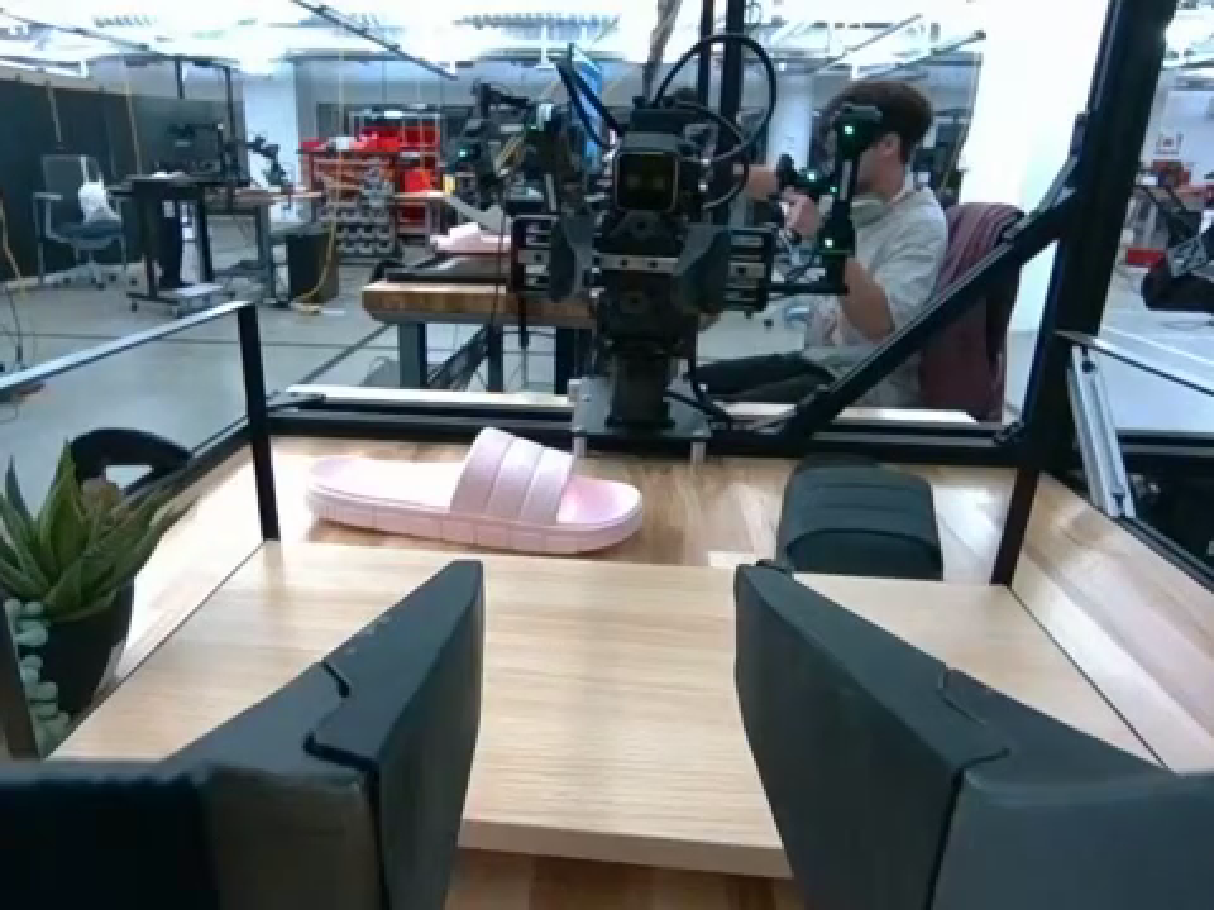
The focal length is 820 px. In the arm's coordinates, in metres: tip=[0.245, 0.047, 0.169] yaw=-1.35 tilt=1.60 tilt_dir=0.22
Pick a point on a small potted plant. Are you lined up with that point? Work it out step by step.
Small potted plant: at (72, 552)
Going straight down, the gripper lands: below the image
Error right in the image: about -0.218 m
Error up in the image: about 0.227 m
Image right, in the arm's axes = (cos(yaw), sin(yaw)) = (cos(-1.35), sin(-1.35)) = (0.219, -0.976)
Image up, in the arm's axes = (-sin(yaw), cos(yaw)) = (0.976, 0.219)
Move = error right * image right + error up * image up = -0.218 * (0.219, -0.976) + 0.227 * (0.976, 0.219) = (0.174, 0.262) m
Target = tip + move = (0.245, 0.047) + (0.174, 0.262) = (0.419, 0.309) m
Length of the move = sqrt(0.174^2 + 0.262^2) = 0.315 m
Lined up (within 0.02 m)? 0.315 >= 0.02, so no
